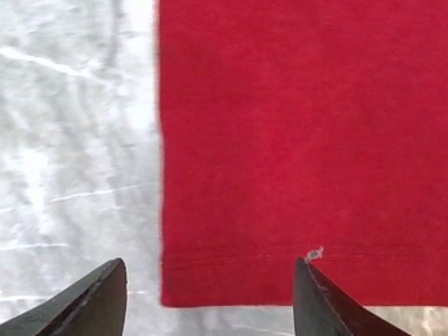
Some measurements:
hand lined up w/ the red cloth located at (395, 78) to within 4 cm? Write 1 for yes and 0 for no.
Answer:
0
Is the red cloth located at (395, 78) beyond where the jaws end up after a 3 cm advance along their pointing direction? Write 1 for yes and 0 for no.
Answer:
1
